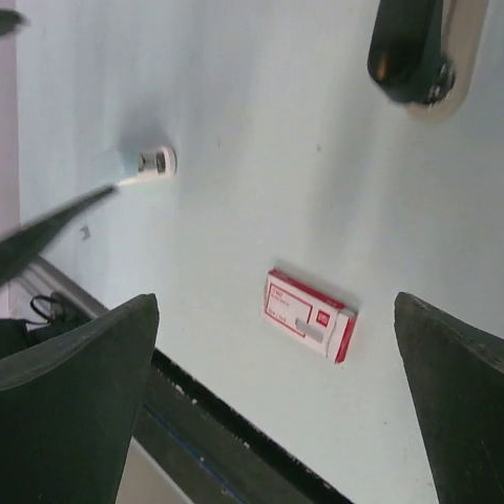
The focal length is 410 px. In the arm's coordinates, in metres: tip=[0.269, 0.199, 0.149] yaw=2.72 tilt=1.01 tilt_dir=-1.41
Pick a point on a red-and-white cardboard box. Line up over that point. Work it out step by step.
Red-and-white cardboard box: at (316, 319)
Spot straight below the gripper: (421, 265)
Error right in the picture ≈ -0.071 m
Error up in the picture ≈ -0.043 m
Picture right, in the arm's axes = (cos(yaw), sin(yaw)) = (cos(2.72), sin(2.72)) = (-0.912, 0.409)
Picture up, in the arm's axes = (-sin(yaw), cos(yaw)) = (-0.409, -0.912)
Move = error right · picture right + error up · picture up = -0.071 · (-0.912, 0.409) + (-0.043) · (-0.409, -0.912) = (0.082, 0.010) m
Goal = tip + move = (0.269, 0.199) + (0.082, 0.010) = (0.351, 0.209) m
Length of the move = √(0.082² + 0.010²) = 0.083 m
Lined up already (within 0.02 m)? 0.083 ≥ 0.02, so no
